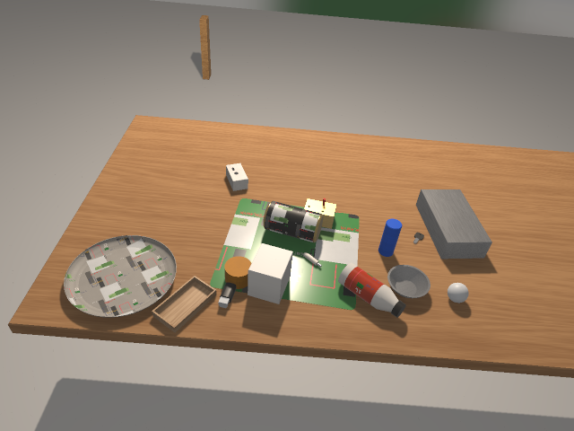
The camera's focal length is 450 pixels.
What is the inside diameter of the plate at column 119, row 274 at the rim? 21 cm.
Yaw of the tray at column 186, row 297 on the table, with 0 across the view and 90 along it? 54 deg.
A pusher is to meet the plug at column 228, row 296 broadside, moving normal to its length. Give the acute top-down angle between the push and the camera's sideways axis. 9 deg.
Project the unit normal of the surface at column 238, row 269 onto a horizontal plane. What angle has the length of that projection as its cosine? 90 deg.
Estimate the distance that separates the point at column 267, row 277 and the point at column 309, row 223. 19 cm.
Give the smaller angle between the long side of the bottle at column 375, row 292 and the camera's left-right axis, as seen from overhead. 43 deg.
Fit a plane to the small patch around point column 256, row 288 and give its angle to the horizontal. 90 deg.
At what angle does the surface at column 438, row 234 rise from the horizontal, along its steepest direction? 89 deg.
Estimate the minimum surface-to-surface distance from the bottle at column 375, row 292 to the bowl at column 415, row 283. 1 cm.
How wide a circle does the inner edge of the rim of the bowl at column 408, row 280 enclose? 8 cm.
